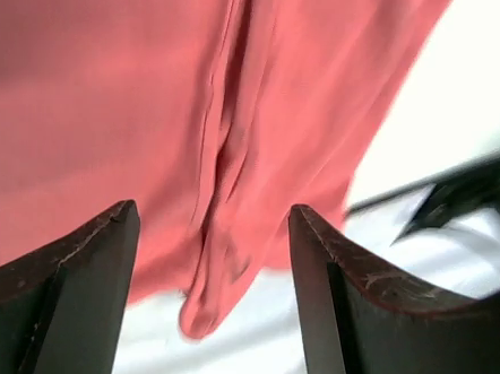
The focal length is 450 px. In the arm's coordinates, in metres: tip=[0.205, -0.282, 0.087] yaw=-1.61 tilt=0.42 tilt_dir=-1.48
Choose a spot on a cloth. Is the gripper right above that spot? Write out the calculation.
Cloth: at (195, 53)
Spot straight below the gripper: (147, 84)
Error right in the image: about 0.024 m
Error up in the image: about 0.011 m
Image right, in the arm's axes = (cos(yaw), sin(yaw)) = (cos(-1.61), sin(-1.61)) = (-0.039, -0.999)
Image up, in the arm's axes = (-sin(yaw), cos(yaw)) = (0.999, -0.039)
Move = error right * image right + error up * image up = 0.024 * (-0.039, -0.999) + 0.011 * (0.999, -0.039) = (0.010, -0.024) m
Target = tip + move = (0.205, -0.282) + (0.010, -0.024) = (0.215, -0.306) m
Distance to move = sqrt(0.010^2 + (-0.024)^2) = 0.026 m
Lined up (within 0.02 m)? 0.026 >= 0.02, so no
